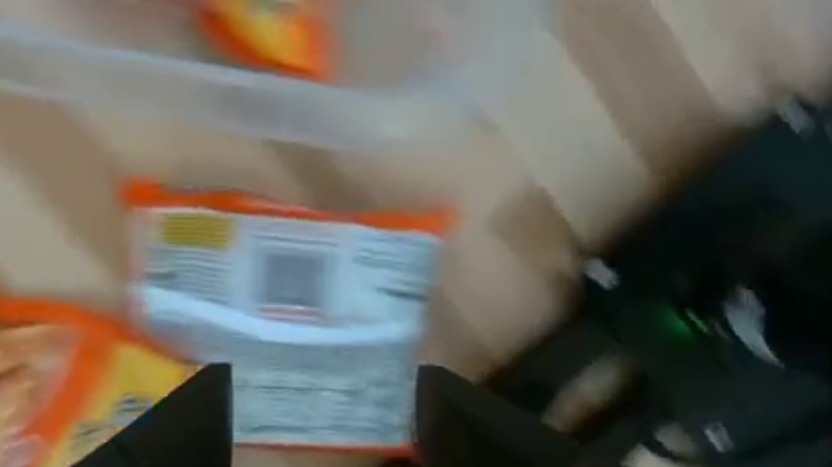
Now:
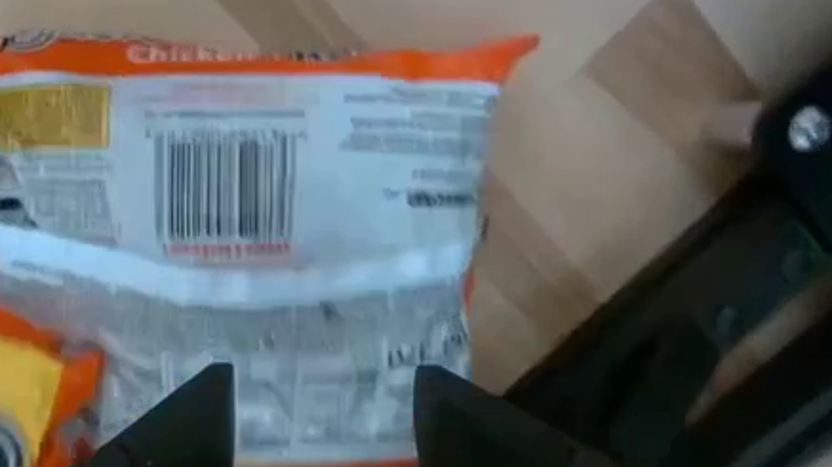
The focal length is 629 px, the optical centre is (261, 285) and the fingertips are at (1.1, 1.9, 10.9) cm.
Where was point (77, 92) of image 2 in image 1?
[215, 220]
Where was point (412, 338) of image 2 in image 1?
[386, 371]
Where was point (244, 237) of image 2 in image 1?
[299, 306]
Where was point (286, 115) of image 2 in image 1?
[327, 243]
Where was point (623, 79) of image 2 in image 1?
[514, 238]
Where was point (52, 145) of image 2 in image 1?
[197, 246]
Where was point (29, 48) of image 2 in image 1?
[192, 194]
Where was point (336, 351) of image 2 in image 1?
[342, 374]
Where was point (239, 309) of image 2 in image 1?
[290, 346]
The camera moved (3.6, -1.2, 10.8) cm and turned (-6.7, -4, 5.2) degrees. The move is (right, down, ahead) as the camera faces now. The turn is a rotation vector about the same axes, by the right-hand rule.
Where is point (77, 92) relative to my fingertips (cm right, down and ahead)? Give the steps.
In image 1: (215, 220)
Lens distortion: small
Without the rotation = (215, 220) rotated by (6.7, 4, -5.2) degrees = (249, 147)
Parallax in x = 249 − 77 = 172 px
Pixels from centre = 249 − 261 = -12 px
Depth = (focal length × move right − pixels from centre × move ahead) / parallax = (629 × 3.6 − (-12) × 10.8) / 172 = (2264.4 − (-129.6)) / 172 = 2394 / 172 = 13.9 cm
Right of the camera = (x − centre x) × depth / focal length = (77 − 261) × 13.9 / 629 = -4.1 cm
Down from the camera = (y − centre y) × depth / focal length = (92 − 285) × 13.9 / 629 = -4.3 cm
From the fingertips = (right, down, depth) − fingertips = (-4.1, -4.3, 13.9) − (1.1, 1.9, 10.9) = (-5.2, -6.2, 3.0) cm
Would the fingertips close on that exact spot? no
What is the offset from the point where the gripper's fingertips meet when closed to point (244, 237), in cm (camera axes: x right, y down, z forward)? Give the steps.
In image 1: (299, 306)
Lens distortion: small
Without the rotation = (299, 306) rotated by (6.7, 4, -5.2) degrees = (342, 227)
Parallax in x = 342 − 244 = 98 px
Pixels from centre = 342 − 261 = 81 px
Depth = (focal length × move right − pixels from centre × move ahead) / parallax = (629 × 3.6 − 81 × 10.8) / 98 = (2264.4 − 874.8) / 98 = 1389.6 / 98 = 14.2 cm
Right of the camera = (x − centre x) × depth / focal length = (244 − 261) × 14.2 / 629 = -0.4 cm
Down from the camera = (y − centre y) × depth / focal length = (237 − 285) × 14.2 / 629 = -1.1 cm
From the fingertips = (right, down, depth) − fingertips = (-0.4, -1.1, 14.2) − (1.1, 1.9, 10.9) = (-1.5, -3.0, 3.3) cm
Would the fingertips close on that exact spot? no
